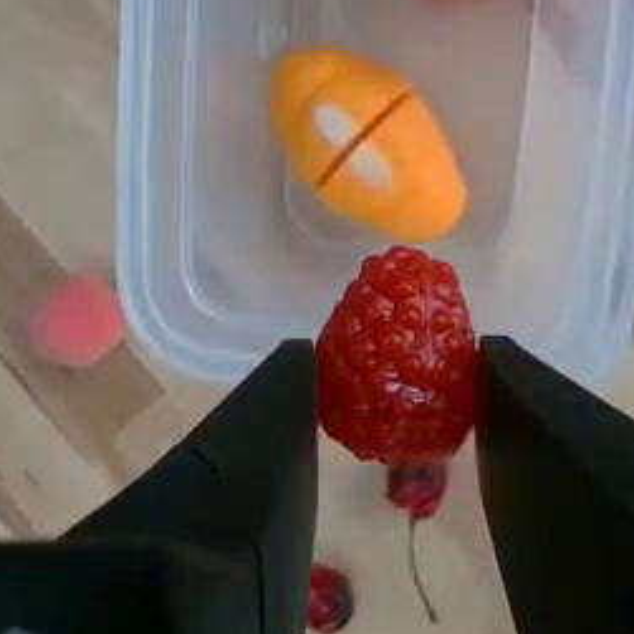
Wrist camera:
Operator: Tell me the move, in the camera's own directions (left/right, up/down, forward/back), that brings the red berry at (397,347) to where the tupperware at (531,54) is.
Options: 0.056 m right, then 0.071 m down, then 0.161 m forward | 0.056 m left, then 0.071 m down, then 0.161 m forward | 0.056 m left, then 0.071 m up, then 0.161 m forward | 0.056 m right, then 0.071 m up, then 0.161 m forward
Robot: 0.056 m right, then 0.071 m up, then 0.161 m forward
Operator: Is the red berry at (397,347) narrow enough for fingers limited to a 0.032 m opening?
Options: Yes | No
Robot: Yes
